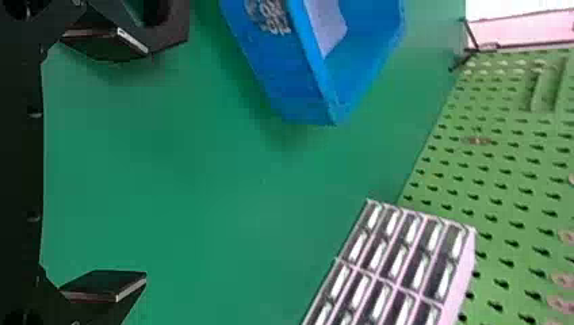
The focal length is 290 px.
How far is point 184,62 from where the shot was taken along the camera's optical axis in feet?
1.007

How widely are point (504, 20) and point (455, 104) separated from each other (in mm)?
971

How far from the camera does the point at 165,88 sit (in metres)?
0.297

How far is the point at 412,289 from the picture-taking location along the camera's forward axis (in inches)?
20.51

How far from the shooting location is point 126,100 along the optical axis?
27.2 cm

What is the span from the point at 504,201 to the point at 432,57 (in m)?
0.439

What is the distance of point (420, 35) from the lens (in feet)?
2.478

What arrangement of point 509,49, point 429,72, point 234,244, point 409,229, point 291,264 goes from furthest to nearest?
point 509,49, point 429,72, point 409,229, point 291,264, point 234,244

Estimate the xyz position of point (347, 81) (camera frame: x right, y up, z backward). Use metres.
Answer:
(0.079, 0.112, -0.393)

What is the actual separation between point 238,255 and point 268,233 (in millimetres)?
60

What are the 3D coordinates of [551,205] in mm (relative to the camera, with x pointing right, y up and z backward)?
(600, -91, -658)

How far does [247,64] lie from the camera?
0.367 metres

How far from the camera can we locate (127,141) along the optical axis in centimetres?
28.0

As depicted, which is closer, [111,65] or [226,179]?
[111,65]

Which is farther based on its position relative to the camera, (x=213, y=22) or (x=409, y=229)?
(x=409, y=229)

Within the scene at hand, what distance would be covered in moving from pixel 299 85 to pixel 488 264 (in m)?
0.596

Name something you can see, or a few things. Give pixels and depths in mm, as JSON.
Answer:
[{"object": "nut", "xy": [178, 27], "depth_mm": 246}, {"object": "bin", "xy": [298, 75], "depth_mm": 342}]

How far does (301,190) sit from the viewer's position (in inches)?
19.57
